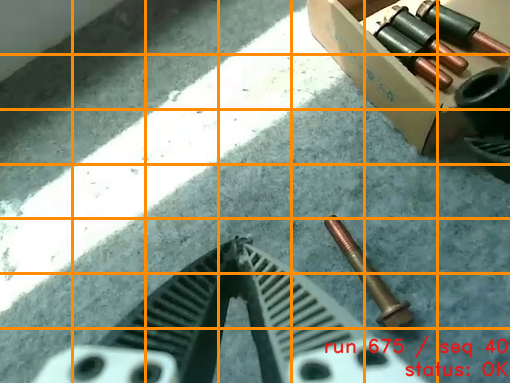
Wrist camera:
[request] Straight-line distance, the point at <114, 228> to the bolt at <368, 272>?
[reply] 18.4 cm
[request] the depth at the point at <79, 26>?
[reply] 40.0 cm
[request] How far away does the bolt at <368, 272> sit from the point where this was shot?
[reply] 20.6 cm
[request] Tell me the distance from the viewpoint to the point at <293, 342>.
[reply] 8.2 cm
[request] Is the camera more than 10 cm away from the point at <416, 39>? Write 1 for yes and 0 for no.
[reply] 1
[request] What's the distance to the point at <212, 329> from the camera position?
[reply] 10.1 cm
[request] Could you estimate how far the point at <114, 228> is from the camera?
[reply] 27.1 cm
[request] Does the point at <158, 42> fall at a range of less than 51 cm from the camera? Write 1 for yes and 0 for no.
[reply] 1
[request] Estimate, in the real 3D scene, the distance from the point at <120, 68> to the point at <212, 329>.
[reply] 32.1 cm
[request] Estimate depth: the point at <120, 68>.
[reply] 35.3 cm
